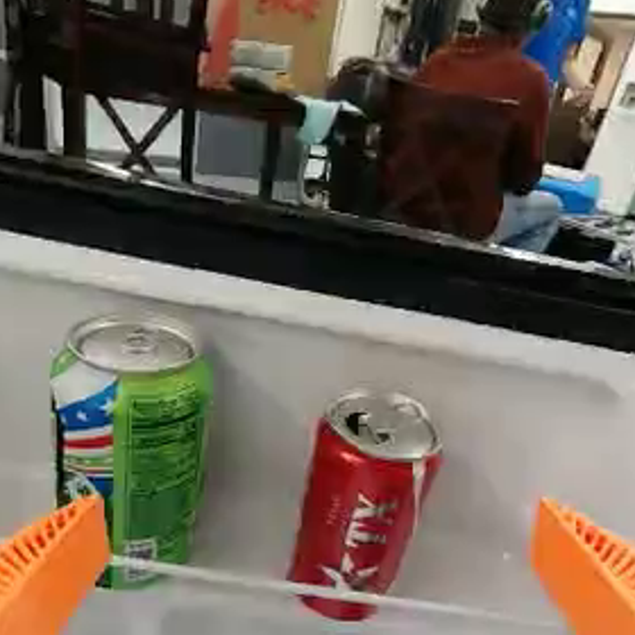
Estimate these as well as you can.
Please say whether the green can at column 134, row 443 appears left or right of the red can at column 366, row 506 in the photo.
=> left
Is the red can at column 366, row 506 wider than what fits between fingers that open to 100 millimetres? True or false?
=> false
